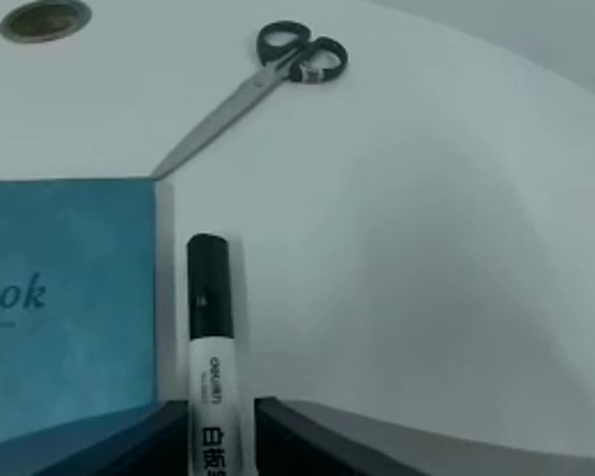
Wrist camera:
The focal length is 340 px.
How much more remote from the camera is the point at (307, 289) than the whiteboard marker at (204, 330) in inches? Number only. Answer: 1.5
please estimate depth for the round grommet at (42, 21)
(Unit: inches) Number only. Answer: 7.1
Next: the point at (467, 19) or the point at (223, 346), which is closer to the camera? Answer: point at (223, 346)
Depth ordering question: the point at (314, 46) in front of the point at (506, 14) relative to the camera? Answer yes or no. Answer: Yes
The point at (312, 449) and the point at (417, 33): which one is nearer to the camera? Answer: point at (312, 449)
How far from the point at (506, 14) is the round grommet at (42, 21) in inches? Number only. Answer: 20.1
